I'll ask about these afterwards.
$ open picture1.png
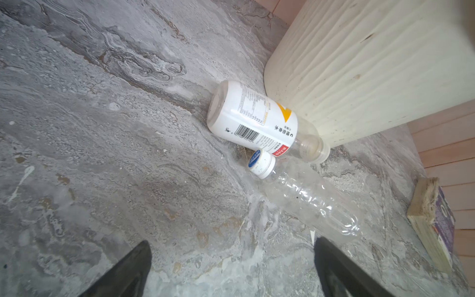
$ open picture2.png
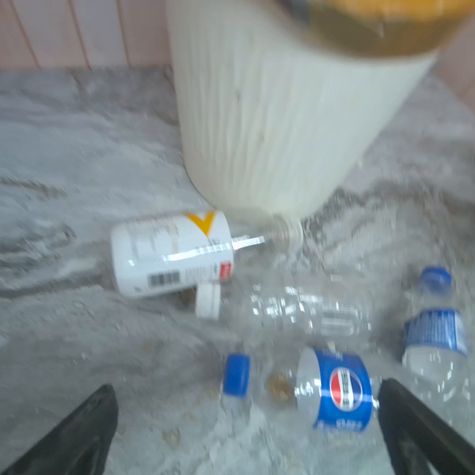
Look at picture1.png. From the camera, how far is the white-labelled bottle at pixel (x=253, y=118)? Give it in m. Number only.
0.186
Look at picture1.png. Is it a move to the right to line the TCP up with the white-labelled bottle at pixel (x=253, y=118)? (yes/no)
yes
